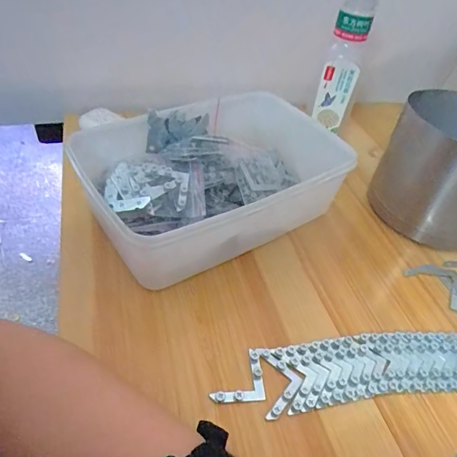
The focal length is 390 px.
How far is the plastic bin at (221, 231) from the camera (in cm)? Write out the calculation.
Edges: (112, 245), (346, 142)
Actual size ≈ 27.6 cm
Size in pixels = √((346 - 112)² + (245 - 142)²) = 256 px
Depth = focal length × actual size / size in pixels = 390 × 27.6 / 256 = 42.0 cm
